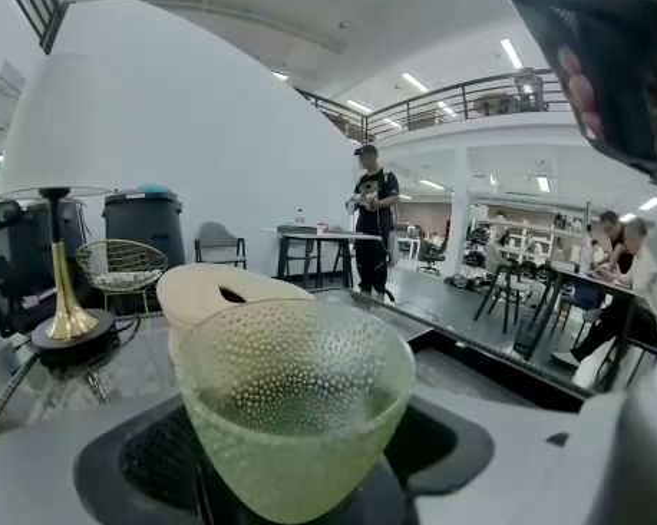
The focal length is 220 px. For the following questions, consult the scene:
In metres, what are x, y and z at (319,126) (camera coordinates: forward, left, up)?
(2.819, 0.072, 1.903)

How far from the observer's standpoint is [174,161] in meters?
1.752

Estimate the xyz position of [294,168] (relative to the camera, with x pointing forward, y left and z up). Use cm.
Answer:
(269.7, 40.6, 123.0)

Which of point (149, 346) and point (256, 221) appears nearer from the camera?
point (149, 346)

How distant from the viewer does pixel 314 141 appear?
2.820m

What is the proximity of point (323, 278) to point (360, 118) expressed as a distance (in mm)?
4829

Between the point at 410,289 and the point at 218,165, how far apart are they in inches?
115.50

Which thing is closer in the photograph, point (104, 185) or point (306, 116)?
point (104, 185)

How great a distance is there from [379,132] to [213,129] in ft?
15.332

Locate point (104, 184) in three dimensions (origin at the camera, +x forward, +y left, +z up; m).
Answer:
(1.333, 2.062, 0.823)

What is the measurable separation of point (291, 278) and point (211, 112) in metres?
2.253

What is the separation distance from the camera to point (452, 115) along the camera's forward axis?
4.273 m

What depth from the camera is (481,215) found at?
3.554m

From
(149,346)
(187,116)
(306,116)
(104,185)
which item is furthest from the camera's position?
(306,116)

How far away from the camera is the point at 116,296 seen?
1.042 m

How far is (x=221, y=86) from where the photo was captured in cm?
188.1

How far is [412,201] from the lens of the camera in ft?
30.802

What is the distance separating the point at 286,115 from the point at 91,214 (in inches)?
97.37

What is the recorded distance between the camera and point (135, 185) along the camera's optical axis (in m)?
1.543

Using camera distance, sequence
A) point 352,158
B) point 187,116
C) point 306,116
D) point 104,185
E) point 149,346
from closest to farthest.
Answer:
point 149,346
point 104,185
point 187,116
point 306,116
point 352,158

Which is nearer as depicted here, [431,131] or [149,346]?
[149,346]

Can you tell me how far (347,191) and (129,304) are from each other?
10.493 ft

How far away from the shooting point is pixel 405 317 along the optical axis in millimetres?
419
